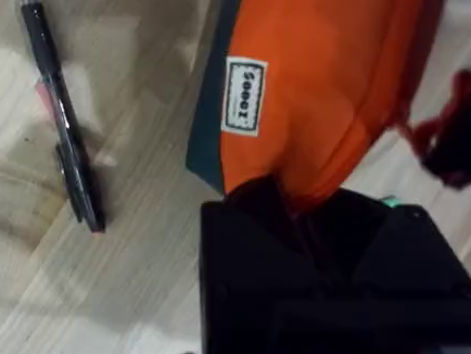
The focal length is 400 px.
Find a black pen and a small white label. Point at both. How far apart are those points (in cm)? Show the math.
Black pen: at (74, 163), depth ≈ 22.0 cm
Small white label: at (243, 96), depth ≈ 19.4 cm
Offset in the image plane ≈ 9.7 cm
Depth offset = 22.0 - 19.4 = 2.6 cm
Distance = sqrt(offset in the image plane^2 + depth offset^2) = sqrt(9.7^2 + 2.6^2) = 10.0 cm
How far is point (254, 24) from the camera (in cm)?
19.1
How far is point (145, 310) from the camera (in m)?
0.263
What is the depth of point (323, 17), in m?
0.173
